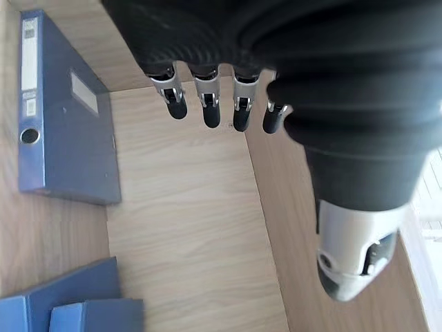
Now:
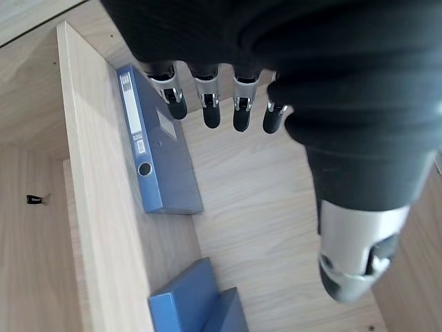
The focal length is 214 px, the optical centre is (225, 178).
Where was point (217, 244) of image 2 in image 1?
[132, 242]
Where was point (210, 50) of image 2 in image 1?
on the gripper
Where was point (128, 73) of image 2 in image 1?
[35, 19]
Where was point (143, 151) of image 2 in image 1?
[33, 113]
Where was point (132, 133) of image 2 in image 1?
[23, 90]
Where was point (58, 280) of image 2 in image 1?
out of view
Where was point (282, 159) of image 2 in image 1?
[218, 158]
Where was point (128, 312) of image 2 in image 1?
out of view
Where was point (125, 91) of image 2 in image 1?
[26, 39]
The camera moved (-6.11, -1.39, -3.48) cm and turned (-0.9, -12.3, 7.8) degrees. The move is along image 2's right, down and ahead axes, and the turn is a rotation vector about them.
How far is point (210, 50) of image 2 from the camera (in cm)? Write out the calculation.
In image 1: it moves with the camera, so can't triangulate
Depth by eye: about 7.2 cm
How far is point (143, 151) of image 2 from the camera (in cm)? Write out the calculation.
In image 1: (33, 113)
Lens distortion: small
Corrected for the turn = (33, 113) rotated by (0.9, 12.3, -7.8) degrees = (97, 139)
Parallax in x = 97 - 143 = -46 px
Pixels from centre = 97 - 225 = -128 px
Depth = (focal length * move right - pixels from centre * move ahead) / parallax = (214 * (-6.11) - (-128) * (-3.48)) / (-46) = (-1307.54 - 445.44) / (-46) = -1752.98 / (-46) = 38.1 cm
